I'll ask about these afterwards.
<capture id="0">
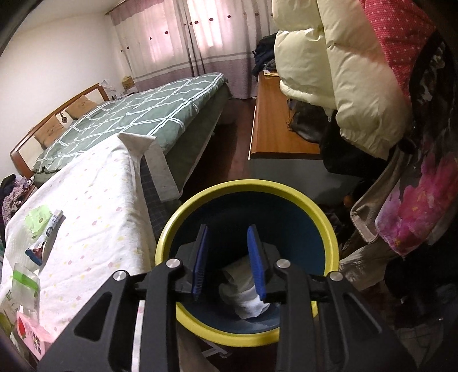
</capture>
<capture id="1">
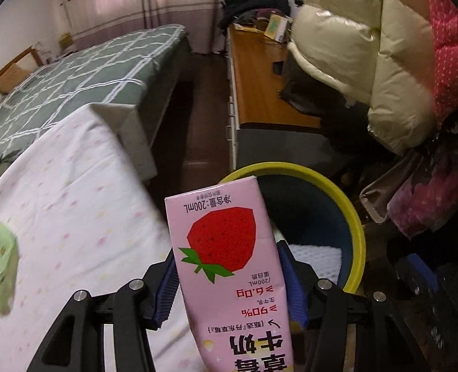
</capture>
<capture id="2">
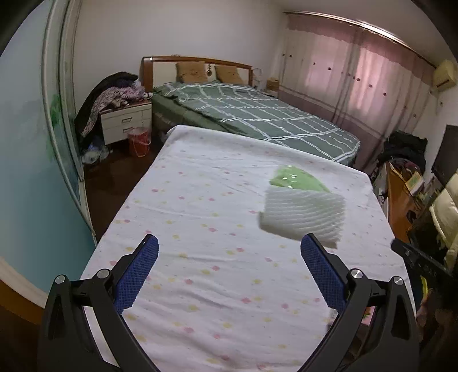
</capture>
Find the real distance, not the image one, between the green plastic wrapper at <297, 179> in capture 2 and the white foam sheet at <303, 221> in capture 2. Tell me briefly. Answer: Roughly 104 mm.
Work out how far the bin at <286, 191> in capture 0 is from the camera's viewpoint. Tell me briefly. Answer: 251 mm or so.
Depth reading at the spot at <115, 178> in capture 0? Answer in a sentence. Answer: It's roughly 269 mm from the lens.
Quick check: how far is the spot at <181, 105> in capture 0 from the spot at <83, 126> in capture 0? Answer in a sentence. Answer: It comes to 1604 mm.
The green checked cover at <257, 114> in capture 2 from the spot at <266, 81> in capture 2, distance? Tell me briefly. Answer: Best guess: 2296 mm.
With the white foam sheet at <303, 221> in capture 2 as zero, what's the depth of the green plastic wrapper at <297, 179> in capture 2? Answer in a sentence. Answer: It's 75 mm farther away.
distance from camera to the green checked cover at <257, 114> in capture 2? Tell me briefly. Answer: 1494 mm from the camera.
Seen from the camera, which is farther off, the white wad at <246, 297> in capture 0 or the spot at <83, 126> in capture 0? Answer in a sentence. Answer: I think the spot at <83, 126> in capture 0.
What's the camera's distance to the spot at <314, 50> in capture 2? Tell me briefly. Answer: 2177 mm.
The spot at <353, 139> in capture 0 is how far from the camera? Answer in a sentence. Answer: The camera is 175 mm from the spot at <353, 139> in capture 0.
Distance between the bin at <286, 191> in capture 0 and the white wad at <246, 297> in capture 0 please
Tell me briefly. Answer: About 237 mm, straight-line.
